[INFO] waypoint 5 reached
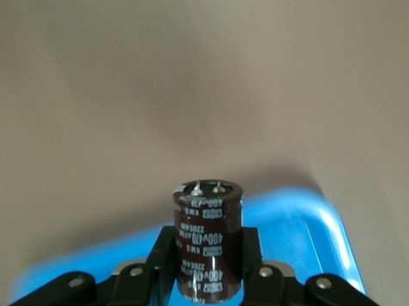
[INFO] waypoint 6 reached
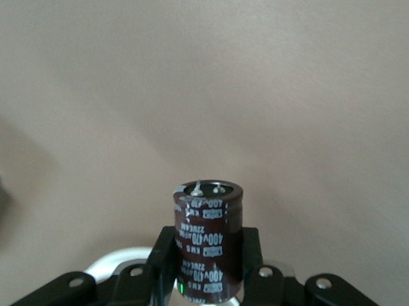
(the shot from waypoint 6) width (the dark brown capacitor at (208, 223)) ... 0.028 metres.
